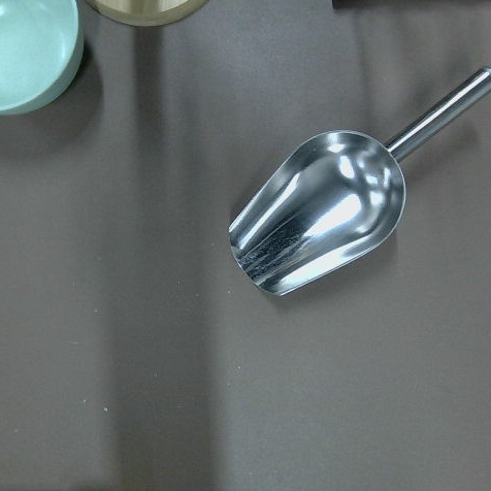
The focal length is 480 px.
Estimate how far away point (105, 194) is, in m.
0.414
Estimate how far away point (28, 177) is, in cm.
41.8
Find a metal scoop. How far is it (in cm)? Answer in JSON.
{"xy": [329, 206], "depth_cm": 38.1}
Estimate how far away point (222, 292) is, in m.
0.403
